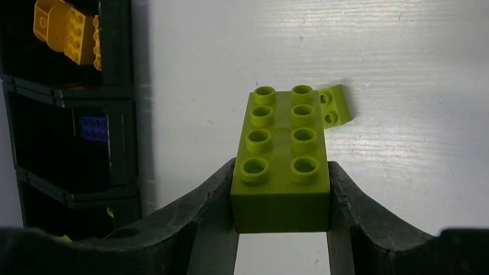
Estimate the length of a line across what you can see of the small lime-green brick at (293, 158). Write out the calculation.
True size: about 3.2 cm
Endpoints: (236, 160), (326, 158)
Apparent size = sqrt((326 - 236)^2 + (160 - 158)^2) = 90 px
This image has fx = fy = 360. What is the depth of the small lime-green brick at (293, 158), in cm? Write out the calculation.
Distance = focal length * true size / apparent size = 360 * 3.2 / 90 = 12.8 cm
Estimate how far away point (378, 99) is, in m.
0.285
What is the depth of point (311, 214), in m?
0.121
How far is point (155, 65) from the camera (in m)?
0.410
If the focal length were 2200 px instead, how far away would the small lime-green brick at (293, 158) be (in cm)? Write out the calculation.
Distance = focal length * true size / apparent size = 2200 * 3.2 / 90 = 78.2 cm
